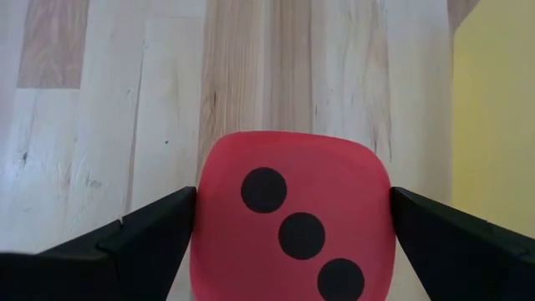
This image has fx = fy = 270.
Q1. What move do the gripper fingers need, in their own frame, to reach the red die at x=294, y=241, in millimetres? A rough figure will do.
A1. left by 1; down by 10; back by 14

